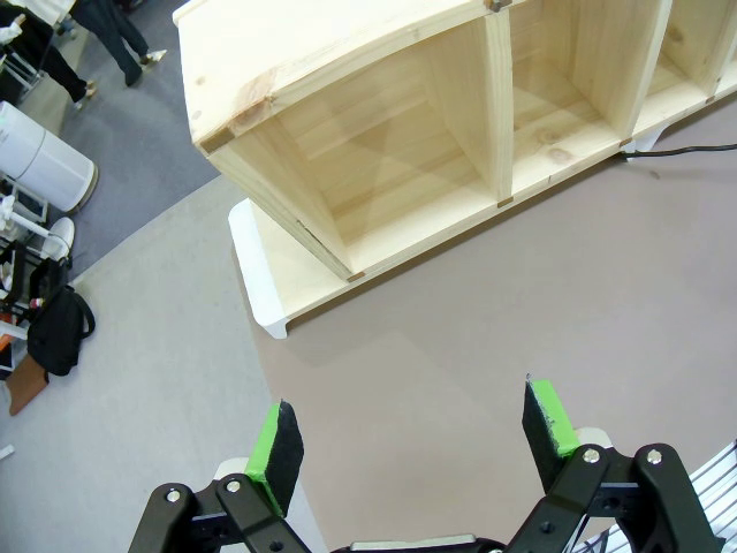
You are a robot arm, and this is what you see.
Please tell me the depth of the spot at (x=118, y=391) as seen from the camera.
1.60 metres
Where along the depth axis is the spot at (x=632, y=180), counting from the camera?
0.47 metres
What is the distance between the camera and the spot at (x=40, y=347)?
1.62 metres
What distance separates the spot at (x=303, y=235) from the spot at (x=632, y=180)?
0.44 metres
How far is the spot at (x=303, y=235) from where the picture was taken?
0.36 metres
